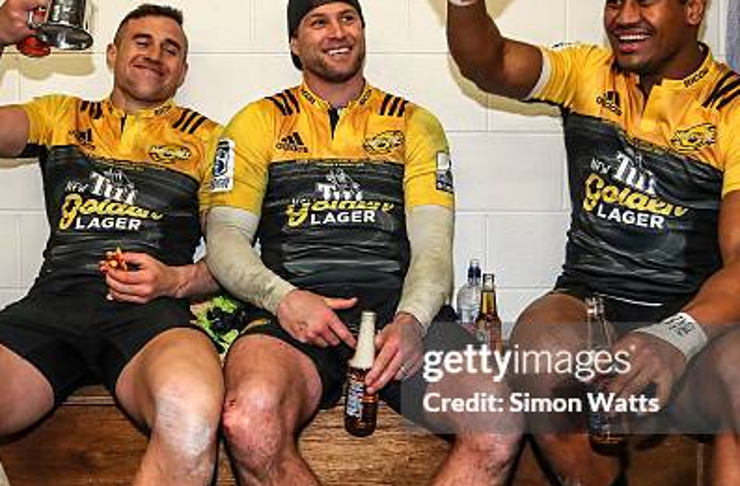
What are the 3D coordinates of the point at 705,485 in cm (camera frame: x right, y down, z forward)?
(76, 55, 246)

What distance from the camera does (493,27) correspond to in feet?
7.68

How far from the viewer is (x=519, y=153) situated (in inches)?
125

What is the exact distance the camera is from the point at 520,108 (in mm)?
3177

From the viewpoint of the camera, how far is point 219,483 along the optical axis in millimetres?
2415

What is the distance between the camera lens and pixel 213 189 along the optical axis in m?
2.52

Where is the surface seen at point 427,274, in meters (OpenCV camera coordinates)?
(0.13, 0.07, 2.37)

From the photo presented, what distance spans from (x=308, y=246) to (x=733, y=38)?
1.33 meters

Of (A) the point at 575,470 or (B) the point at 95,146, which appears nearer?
(A) the point at 575,470

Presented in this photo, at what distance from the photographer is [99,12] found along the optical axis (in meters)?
3.05

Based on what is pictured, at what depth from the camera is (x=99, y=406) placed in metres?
2.37

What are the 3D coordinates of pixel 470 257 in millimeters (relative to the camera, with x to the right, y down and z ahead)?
(296, 44, 3171)

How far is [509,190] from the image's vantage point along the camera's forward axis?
3.18 m

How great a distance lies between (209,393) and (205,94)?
1277 millimetres

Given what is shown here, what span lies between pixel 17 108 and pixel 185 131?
428 mm

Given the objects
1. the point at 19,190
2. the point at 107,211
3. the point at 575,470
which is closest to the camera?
the point at 575,470

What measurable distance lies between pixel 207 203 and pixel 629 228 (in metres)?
1.01

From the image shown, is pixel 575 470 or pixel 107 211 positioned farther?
pixel 107 211

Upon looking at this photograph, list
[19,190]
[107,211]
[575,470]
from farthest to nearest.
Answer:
[19,190], [107,211], [575,470]

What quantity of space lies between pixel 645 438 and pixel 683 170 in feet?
1.97

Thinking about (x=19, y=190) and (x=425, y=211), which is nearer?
(x=425, y=211)

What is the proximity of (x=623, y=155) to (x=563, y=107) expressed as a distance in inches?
8.4

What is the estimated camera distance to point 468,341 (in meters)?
2.38
